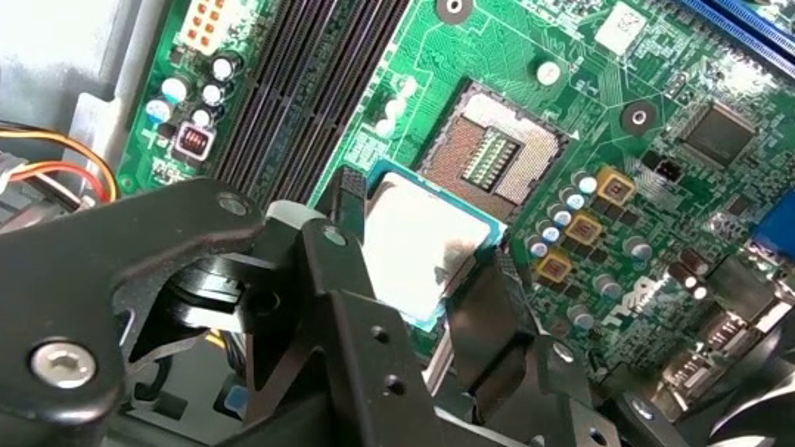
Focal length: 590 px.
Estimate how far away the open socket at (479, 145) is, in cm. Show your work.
True span ≈ 4.0 cm
Endpoints: (444, 125), (538, 180)
Span in the image = √((538 − 444)² + (180 − 125)²) = 109 px
Depth = focal length × true span ÷ span in the image = 590 × 4.0 ÷ 109 = 21.7 cm
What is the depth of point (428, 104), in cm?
20.1
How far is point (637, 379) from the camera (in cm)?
25.5
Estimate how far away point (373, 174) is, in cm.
14.3
